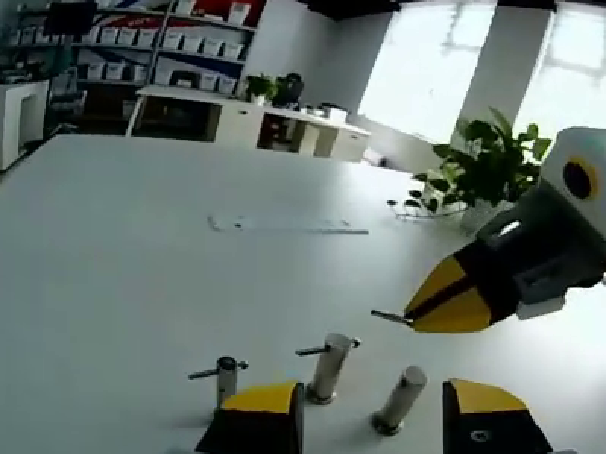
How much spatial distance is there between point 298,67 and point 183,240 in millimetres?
5307

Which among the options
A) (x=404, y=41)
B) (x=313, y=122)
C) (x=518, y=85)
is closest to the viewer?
(x=518, y=85)

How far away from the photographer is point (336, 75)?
4843 millimetres

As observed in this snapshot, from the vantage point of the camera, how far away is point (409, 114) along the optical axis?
11.589ft

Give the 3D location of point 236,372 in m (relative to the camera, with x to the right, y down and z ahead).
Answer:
(-0.045, 0.089, 0.183)

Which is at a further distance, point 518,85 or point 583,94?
point 518,85

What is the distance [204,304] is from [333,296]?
15.9 centimetres

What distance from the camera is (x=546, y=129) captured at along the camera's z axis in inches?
79.43

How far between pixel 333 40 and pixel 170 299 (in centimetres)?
585.4

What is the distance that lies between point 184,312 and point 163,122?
15.606ft

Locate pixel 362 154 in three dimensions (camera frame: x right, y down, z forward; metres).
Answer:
(0.634, -0.807, 3.435)

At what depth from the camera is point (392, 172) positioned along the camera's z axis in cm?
135.4

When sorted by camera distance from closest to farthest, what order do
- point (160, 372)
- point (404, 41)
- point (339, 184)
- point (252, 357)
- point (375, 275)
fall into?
1. point (160, 372)
2. point (252, 357)
3. point (375, 275)
4. point (339, 184)
5. point (404, 41)

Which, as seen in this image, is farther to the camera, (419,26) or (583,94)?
(419,26)

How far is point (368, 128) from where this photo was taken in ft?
13.553

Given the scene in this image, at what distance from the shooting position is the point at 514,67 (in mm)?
2206

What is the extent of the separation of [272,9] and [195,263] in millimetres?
5476

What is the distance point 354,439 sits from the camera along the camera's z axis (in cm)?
20.9

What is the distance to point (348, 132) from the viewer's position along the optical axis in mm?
3295

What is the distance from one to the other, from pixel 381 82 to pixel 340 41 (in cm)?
154.4

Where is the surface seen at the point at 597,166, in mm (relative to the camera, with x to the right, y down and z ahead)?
(151, -35, 113)

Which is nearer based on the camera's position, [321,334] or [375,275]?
[321,334]

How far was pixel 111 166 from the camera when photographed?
0.619m
